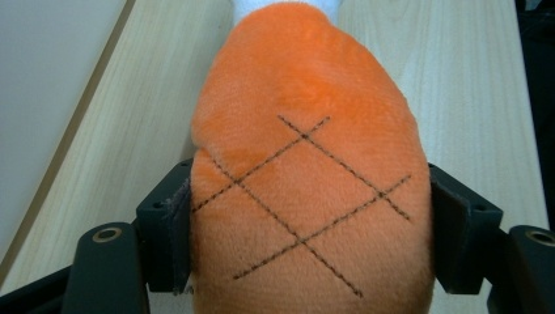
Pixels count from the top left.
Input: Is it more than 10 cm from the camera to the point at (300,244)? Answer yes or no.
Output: no
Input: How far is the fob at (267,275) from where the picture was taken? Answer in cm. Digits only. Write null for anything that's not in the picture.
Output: null
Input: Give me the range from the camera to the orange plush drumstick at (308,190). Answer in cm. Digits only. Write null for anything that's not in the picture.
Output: 6.2
